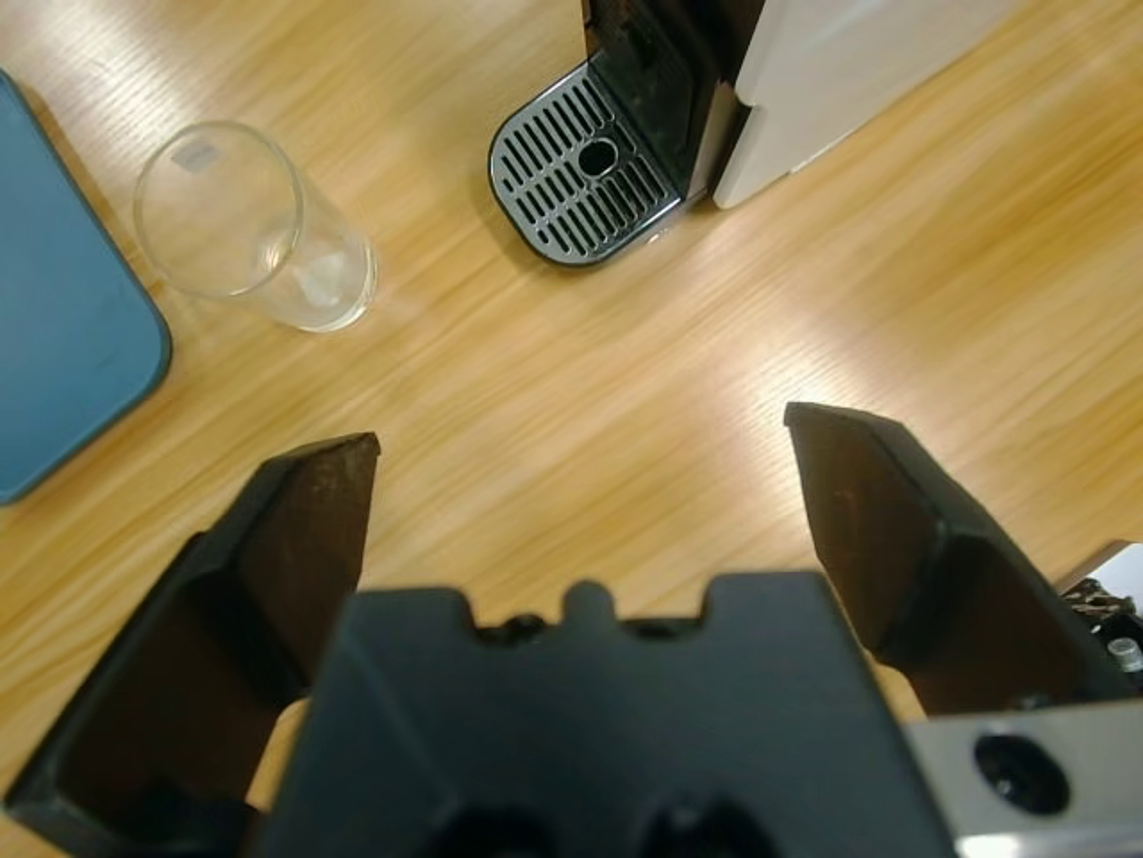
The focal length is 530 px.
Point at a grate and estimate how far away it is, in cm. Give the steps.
Position in the image: (581, 188)
Edge pixels: (525, 108), (624, 246)
Size in pixels = √((624 − 525)² + (246 − 108)²) = 170 px
Physical size ≈ 8.3 cm
Depth = focal length × physical size / size in pixels = 530 × 8.3 / 170 = 25.9 cm
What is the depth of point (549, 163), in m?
0.262
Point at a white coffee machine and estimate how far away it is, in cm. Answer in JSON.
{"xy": [697, 99], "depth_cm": 18.9}
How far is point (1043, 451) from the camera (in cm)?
28.6
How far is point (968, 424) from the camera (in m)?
0.287
